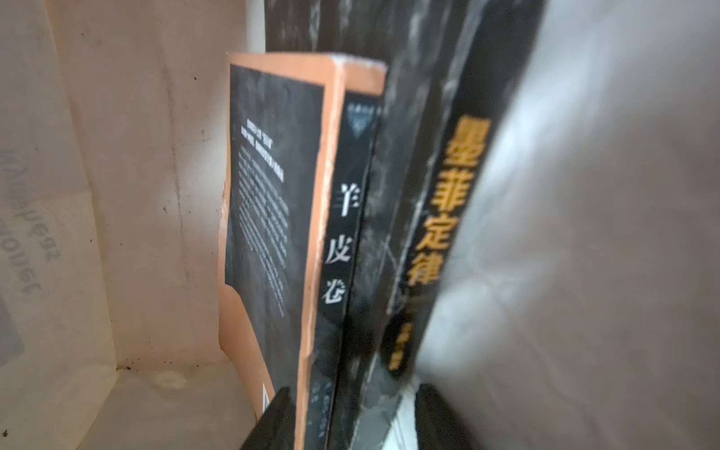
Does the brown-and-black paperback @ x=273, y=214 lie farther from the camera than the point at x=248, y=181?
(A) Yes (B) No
(B) No
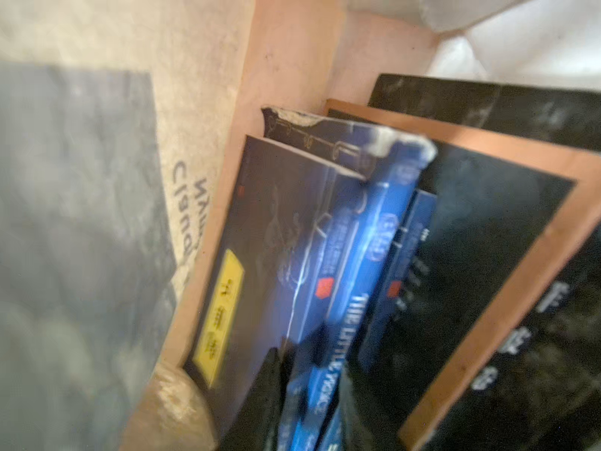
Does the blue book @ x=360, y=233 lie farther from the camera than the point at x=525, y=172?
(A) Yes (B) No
(A) Yes
